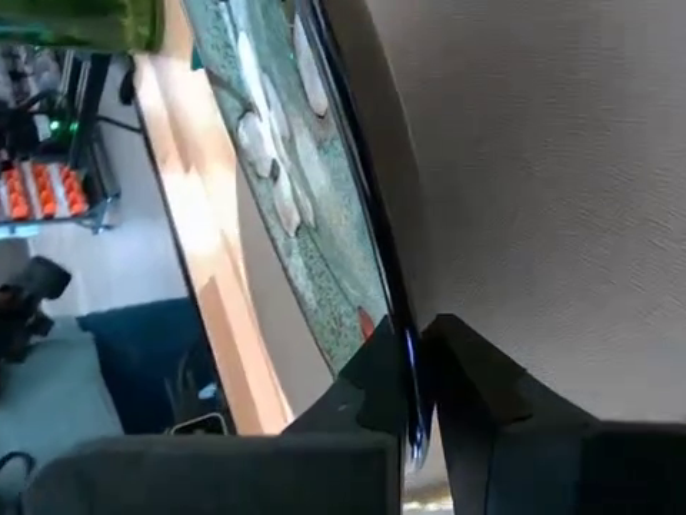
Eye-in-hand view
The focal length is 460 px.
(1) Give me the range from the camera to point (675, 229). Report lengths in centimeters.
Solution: 13.3 centimeters
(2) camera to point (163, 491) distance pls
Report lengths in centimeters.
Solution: 3.6 centimeters
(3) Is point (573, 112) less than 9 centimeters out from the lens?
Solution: No
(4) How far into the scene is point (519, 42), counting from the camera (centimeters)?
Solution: 16.8 centimeters
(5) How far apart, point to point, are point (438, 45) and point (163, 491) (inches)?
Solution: 8.0 inches
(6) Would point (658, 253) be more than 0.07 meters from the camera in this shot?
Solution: Yes
